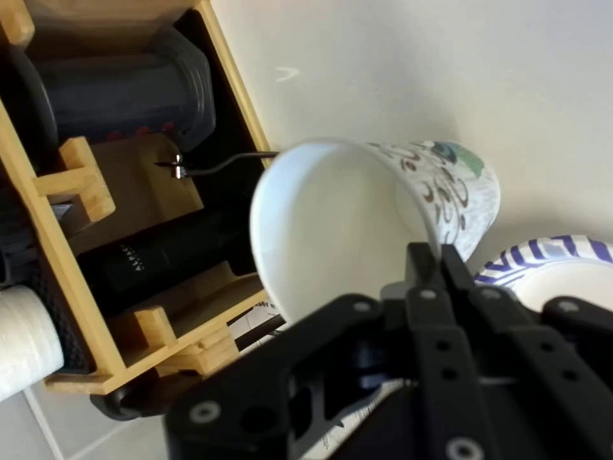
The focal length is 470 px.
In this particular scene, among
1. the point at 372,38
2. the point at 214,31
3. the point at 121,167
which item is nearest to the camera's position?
the point at 372,38

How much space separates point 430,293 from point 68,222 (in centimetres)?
30.3

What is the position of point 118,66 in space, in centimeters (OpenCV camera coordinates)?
(-14.2, -12.4, 36.9)

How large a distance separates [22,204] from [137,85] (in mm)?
129

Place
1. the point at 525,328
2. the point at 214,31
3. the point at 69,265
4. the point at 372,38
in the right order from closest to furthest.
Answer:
the point at 525,328
the point at 69,265
the point at 372,38
the point at 214,31

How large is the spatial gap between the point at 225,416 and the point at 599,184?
0.252 meters

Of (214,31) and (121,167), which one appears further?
(121,167)

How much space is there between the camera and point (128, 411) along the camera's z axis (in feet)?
1.136

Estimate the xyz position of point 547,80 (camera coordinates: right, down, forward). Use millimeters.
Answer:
(136, -84, 254)

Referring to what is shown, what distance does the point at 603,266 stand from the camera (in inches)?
10.35

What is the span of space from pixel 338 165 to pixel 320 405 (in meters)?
0.114

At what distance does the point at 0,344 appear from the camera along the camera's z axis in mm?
293

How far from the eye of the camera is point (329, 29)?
1.111 ft

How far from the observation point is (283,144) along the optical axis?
404 millimetres

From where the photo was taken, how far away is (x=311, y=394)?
103 mm

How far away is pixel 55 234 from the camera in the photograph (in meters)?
0.290

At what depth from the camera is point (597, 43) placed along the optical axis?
0.767 feet

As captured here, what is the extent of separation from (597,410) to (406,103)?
0.270 m

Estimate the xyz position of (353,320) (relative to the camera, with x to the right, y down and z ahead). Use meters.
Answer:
(0.012, 0.022, 0.115)

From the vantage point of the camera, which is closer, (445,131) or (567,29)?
(567,29)

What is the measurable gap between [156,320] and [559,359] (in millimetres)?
275

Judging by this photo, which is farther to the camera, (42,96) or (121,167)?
(121,167)

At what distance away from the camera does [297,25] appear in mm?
357
